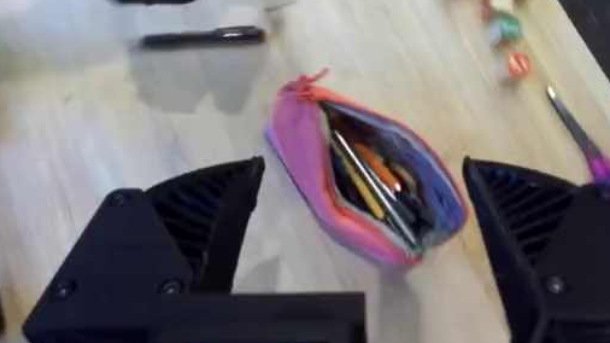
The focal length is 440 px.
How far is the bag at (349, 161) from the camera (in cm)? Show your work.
Physical size ≈ 22.0 cm
Edges: (279, 90), (434, 246)
Size in pixels = √((434 − 279)² + (246 − 90)²) = 220 px
Depth = focal length × physical size / size in pixels = 440 × 22.0 / 220 = 44.0 cm
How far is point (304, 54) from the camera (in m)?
0.520
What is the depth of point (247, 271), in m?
0.429
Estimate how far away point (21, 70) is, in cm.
44.5
